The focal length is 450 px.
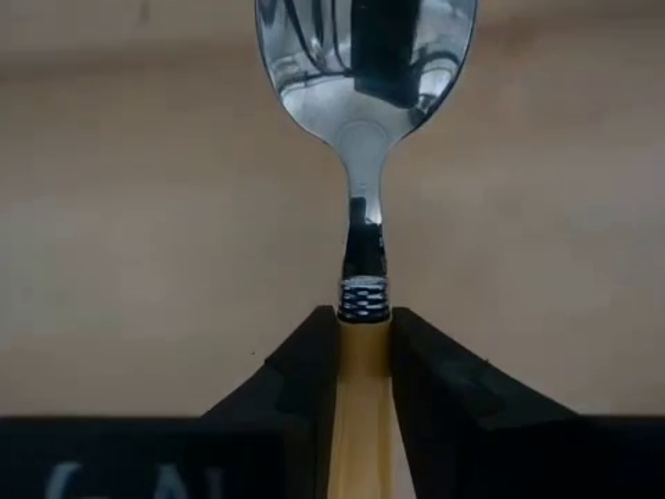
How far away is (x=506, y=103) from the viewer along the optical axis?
0.141m

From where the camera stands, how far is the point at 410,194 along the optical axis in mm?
146

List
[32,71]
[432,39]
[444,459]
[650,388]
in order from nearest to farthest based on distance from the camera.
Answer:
[444,459]
[432,39]
[32,71]
[650,388]

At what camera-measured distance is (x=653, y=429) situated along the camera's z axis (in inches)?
1.39

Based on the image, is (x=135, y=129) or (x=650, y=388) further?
(x=650, y=388)

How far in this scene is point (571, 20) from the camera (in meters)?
0.137

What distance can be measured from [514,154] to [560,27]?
0.130 ft

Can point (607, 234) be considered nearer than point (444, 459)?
No

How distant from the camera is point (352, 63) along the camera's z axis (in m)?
0.088

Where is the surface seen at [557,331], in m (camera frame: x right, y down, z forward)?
(0.079, 0.029, 0.157)

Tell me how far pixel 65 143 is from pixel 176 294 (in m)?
0.059

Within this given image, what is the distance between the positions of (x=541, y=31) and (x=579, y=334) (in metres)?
0.101

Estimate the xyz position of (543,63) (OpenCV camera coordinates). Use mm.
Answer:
(65, -58, 139)

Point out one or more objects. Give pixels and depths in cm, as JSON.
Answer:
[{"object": "spoon", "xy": [362, 56], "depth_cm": 8.8}]

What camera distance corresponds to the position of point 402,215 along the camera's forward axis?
14.8cm

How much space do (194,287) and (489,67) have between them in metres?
0.118

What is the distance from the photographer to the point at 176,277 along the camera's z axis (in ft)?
0.491

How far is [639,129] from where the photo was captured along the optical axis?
144 mm
